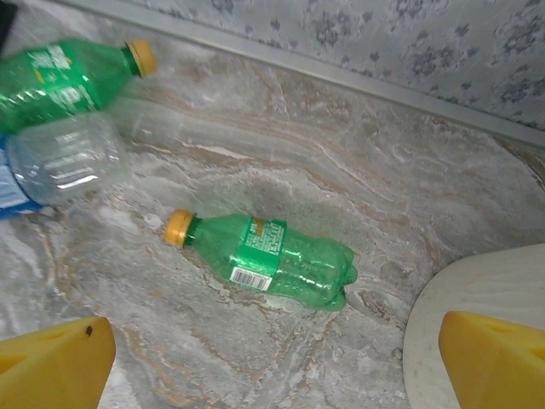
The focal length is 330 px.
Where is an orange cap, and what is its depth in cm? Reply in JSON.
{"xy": [179, 227], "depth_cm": 26.8}
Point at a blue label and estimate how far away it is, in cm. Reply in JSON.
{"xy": [13, 186], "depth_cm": 24.0}
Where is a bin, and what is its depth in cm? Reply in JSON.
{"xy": [444, 298], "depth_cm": 29.4}
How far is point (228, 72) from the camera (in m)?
0.353
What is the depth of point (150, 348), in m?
0.285
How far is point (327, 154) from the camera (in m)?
0.353
